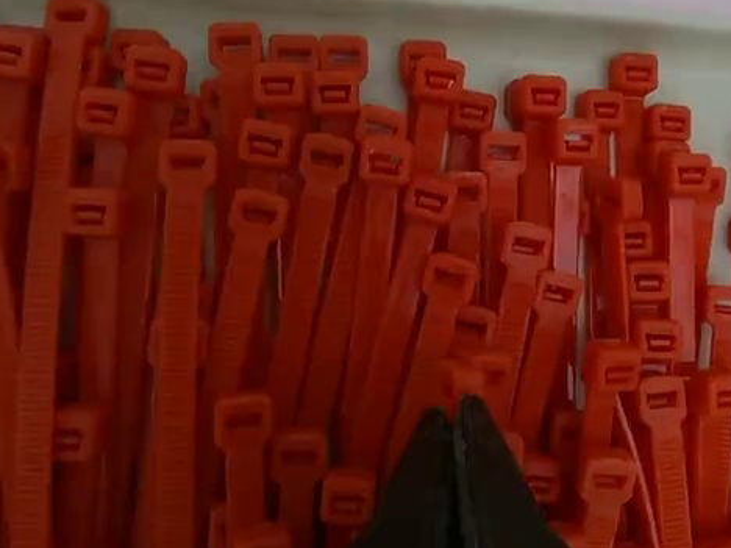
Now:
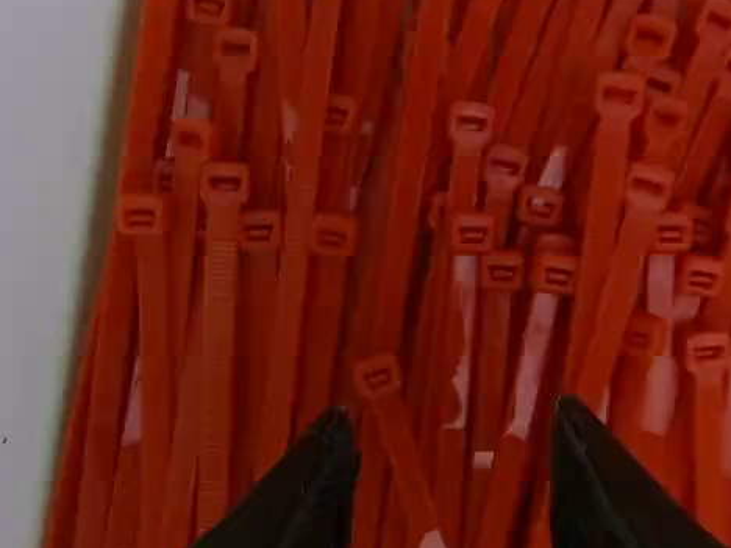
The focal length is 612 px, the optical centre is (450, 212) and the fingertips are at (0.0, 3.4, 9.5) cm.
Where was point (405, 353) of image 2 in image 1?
out of view
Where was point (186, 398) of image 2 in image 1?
out of view
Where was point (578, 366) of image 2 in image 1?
out of view
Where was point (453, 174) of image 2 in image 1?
[230, 487]
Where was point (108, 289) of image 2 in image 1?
out of view
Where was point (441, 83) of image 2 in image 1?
[201, 376]
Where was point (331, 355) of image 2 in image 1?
out of view
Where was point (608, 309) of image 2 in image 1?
out of view
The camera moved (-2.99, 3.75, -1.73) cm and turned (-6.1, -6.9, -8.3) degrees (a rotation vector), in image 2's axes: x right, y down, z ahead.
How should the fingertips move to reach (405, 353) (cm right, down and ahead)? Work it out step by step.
Match in image 1: out of view, so can't triangulate
Depth ~ 12.8 cm
Right of the camera = (x - centre x) * depth / focal length = (405 - 450) * 12.8 / 612 = -0.9 cm
Down from the camera = (y - centre y) * depth / focal length = (353 - 212) * 12.8 / 612 = 2.9 cm
Offset = (right, down, depth) - fingertips = (-0.9, 2.9, 12.8) - (0.0, 3.4, 9.5) = (-0.9, -0.5, 3.3) cm
Would the fingertips close on that exact spot? no
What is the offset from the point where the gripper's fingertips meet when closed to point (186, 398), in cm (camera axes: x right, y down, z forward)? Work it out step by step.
Match in image 1: out of view, so can't triangulate
Depth ~ 12.3 cm
Right of the camera = (x - centre x) * depth / focal length = (186 - 450) * 12.3 / 612 = -5.3 cm
Down from the camera = (y - centre y) * depth / focal length = (398 - 212) * 12.3 / 612 = 3.7 cm
Offset = (right, down, depth) - fingertips = (-5.3, 3.7, 12.3) - (0.0, 3.4, 9.5) = (-5.3, 0.3, 2.8) cm
Would the fingertips close on that exact spot? no
